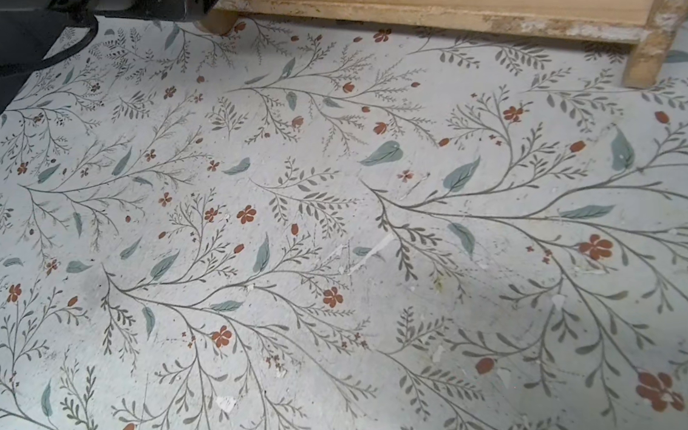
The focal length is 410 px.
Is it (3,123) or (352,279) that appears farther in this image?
(3,123)

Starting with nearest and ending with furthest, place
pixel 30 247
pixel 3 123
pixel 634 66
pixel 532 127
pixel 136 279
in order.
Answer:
1. pixel 634 66
2. pixel 532 127
3. pixel 136 279
4. pixel 30 247
5. pixel 3 123

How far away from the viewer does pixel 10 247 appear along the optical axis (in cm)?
39.8

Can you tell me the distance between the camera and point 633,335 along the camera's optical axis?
23.8 cm

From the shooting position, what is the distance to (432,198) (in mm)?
303

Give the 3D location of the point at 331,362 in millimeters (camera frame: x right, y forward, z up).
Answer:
(-10, 268, -91)

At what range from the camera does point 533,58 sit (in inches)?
13.15

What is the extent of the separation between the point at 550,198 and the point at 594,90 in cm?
8.6

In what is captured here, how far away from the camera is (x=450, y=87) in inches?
13.46

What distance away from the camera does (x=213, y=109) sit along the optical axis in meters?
0.408

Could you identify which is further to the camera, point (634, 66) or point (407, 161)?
point (407, 161)

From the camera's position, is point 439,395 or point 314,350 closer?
point 439,395

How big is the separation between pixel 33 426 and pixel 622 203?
451mm

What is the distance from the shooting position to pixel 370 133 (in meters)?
0.343

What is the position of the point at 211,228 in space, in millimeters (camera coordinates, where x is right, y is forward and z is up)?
(-116, 342, -11)

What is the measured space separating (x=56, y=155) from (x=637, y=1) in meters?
0.537

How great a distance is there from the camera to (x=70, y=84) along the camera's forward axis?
505 millimetres

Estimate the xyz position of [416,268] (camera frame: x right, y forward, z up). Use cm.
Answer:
(4.7, 28.3, -3.4)

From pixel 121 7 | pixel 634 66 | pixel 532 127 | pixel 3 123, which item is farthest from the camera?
pixel 3 123

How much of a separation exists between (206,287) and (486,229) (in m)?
0.211

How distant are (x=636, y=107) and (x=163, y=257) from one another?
0.367 metres

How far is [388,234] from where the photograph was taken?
298 millimetres

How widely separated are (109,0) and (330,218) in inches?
7.60
